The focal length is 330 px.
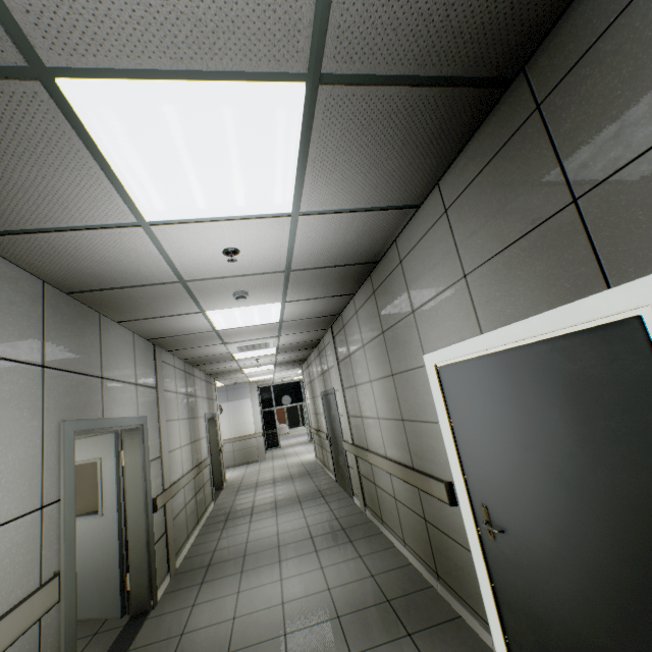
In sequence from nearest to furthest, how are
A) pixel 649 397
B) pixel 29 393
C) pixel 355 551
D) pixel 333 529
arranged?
pixel 649 397 → pixel 29 393 → pixel 355 551 → pixel 333 529

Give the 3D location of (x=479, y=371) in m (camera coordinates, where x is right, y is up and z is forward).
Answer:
(1.00, -0.29, 2.12)

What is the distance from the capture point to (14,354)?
2.22 meters

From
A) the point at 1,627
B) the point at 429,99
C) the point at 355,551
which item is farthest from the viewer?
the point at 355,551

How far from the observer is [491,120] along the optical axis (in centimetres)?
176

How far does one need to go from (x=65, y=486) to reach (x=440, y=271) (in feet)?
10.8

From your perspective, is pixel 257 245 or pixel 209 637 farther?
pixel 209 637

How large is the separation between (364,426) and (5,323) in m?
4.21

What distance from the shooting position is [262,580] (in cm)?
398

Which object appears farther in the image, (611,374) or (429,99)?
(429,99)

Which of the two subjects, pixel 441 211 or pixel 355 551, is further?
pixel 355 551

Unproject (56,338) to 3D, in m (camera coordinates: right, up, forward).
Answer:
(-2.24, -0.11, 2.71)

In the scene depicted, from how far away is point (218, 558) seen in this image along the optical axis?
4816 mm

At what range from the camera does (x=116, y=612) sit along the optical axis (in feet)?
12.1

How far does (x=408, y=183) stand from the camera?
2.23 metres

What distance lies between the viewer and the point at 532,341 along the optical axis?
5.54 feet

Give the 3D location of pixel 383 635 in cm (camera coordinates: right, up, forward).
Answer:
(48, -259, 273)

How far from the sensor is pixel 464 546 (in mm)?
2625

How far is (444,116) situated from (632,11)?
735mm

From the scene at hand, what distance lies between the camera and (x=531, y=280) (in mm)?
1649

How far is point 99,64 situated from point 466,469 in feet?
9.87

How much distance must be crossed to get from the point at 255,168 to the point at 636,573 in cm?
256

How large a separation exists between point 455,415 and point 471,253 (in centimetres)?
120
